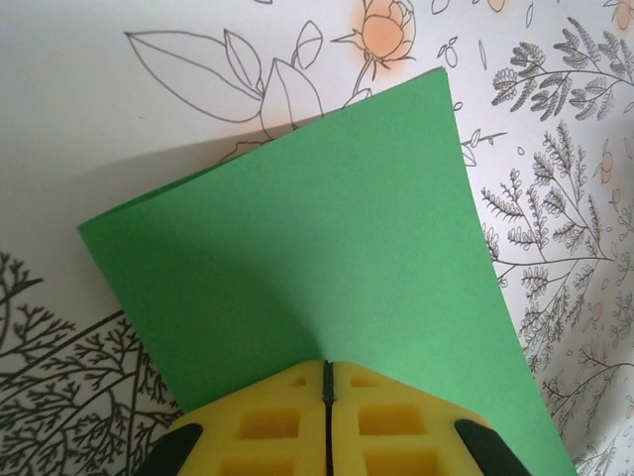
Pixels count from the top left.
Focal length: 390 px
Q: How far from the spot at (224, 330) is the sheet at pixel (317, 238) (m)?
A: 0.028 metres.
Q: What is the distance between the camera and the sheet at pixel (317, 238) (m)?
A: 0.088 metres.
Q: How far is the spot at (39, 438) from me, looking through this camera (m)?
A: 0.064 metres.
